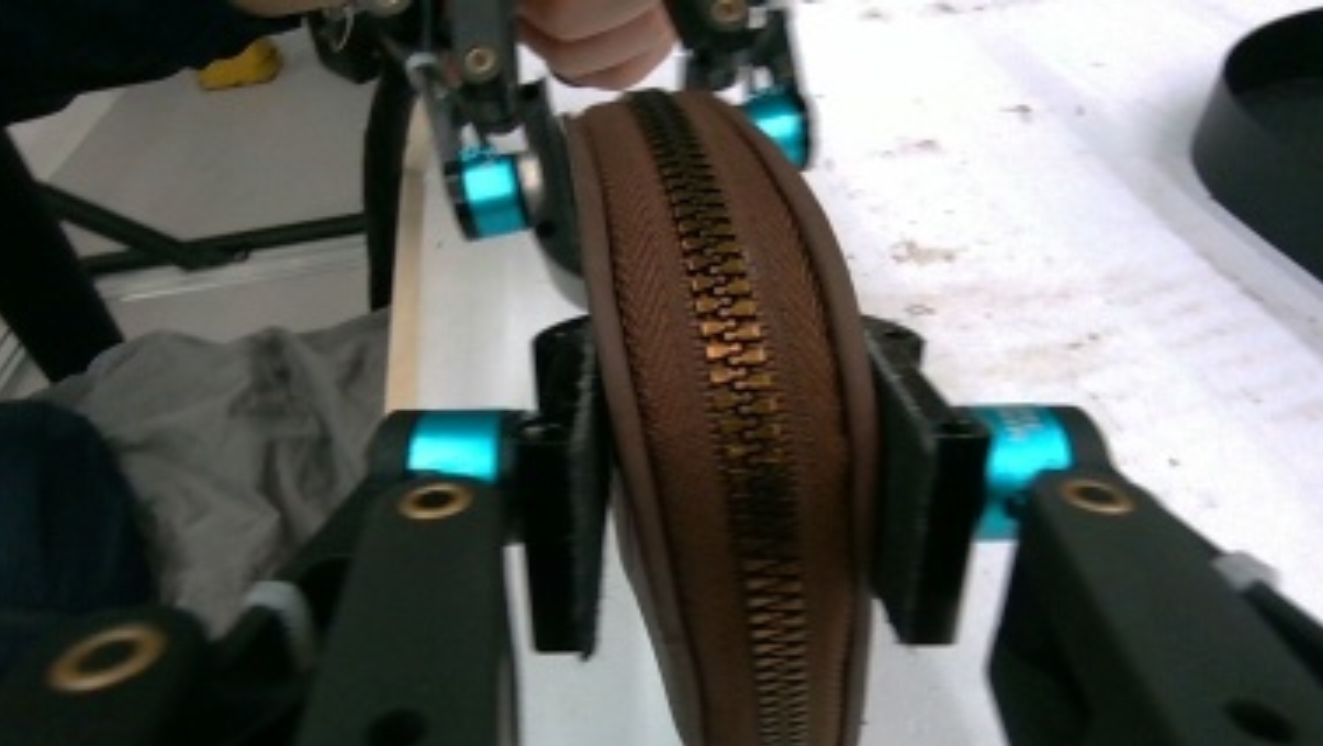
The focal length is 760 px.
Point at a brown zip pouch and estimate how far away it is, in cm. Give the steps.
Pixel: (726, 320)
Edge pixels: (616, 452), (873, 417)
Span in pixels = sqrt((873 - 616)^2 + (452 - 417)^2) = 259 px
True span: about 2.9 cm
Distance = focal length * true span / span in pixels = 760 * 2.9 / 259 = 8.5 cm
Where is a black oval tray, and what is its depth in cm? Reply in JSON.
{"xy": [1317, 169], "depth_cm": 22.7}
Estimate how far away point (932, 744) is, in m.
0.15
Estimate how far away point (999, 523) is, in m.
0.09
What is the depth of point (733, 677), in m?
0.09
